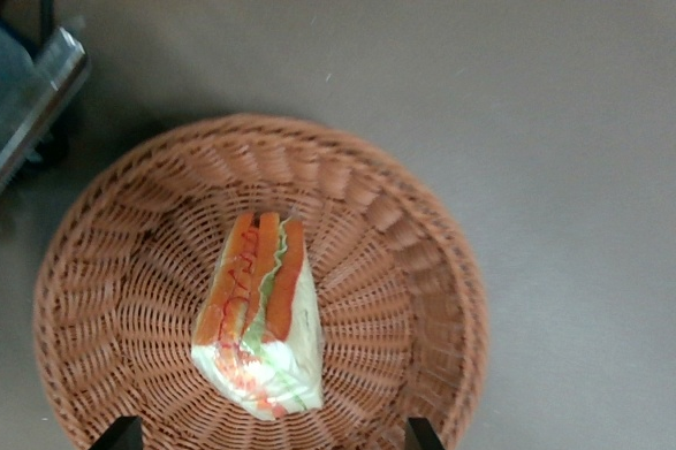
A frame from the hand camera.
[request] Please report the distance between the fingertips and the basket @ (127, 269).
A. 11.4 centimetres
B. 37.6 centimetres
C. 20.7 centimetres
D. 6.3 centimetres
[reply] C. 20.7 centimetres
